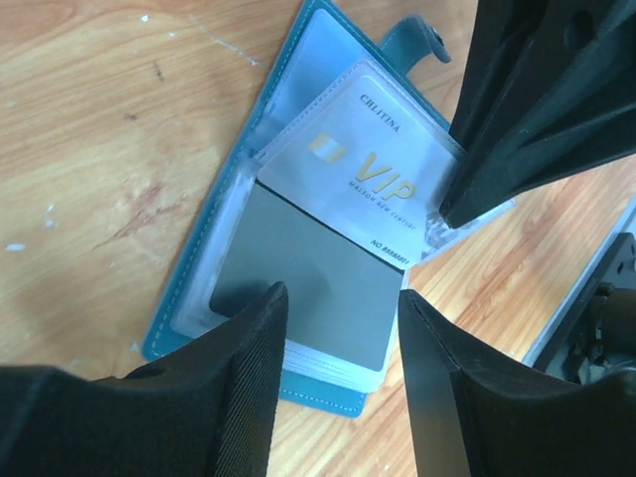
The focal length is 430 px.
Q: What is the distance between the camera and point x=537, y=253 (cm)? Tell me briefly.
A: The z-distance from the camera to point x=537, y=253 is 29.5 cm.
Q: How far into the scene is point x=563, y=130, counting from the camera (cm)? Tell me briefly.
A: Point x=563, y=130 has a depth from the camera of 12.8 cm.
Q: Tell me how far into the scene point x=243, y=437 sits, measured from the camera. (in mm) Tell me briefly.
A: The distance from the camera to point x=243, y=437 is 86 mm.
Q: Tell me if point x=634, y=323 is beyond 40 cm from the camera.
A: nope
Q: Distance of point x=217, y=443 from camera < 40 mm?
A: nope
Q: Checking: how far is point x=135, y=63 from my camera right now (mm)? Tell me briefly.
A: Point x=135, y=63 appears at a camera distance of 145 mm.
